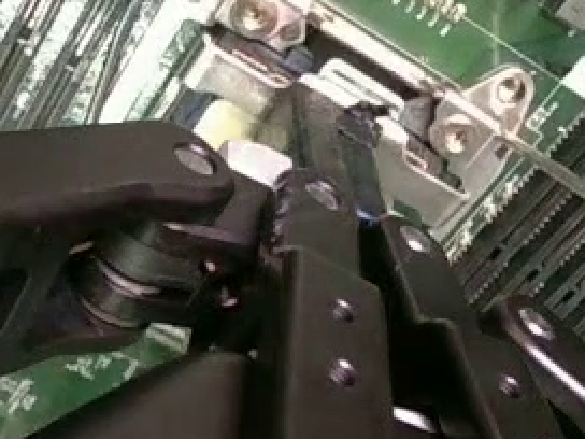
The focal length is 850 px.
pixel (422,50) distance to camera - 0.16 m
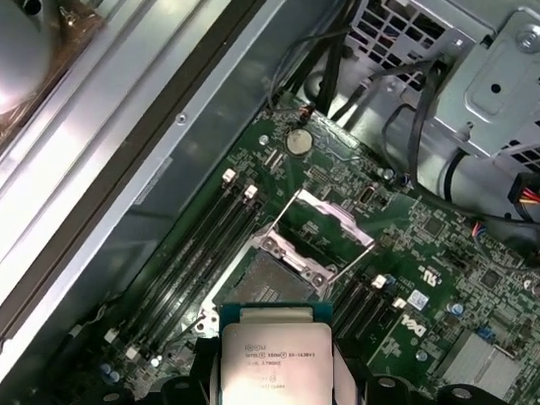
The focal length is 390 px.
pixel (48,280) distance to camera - 0.15 m
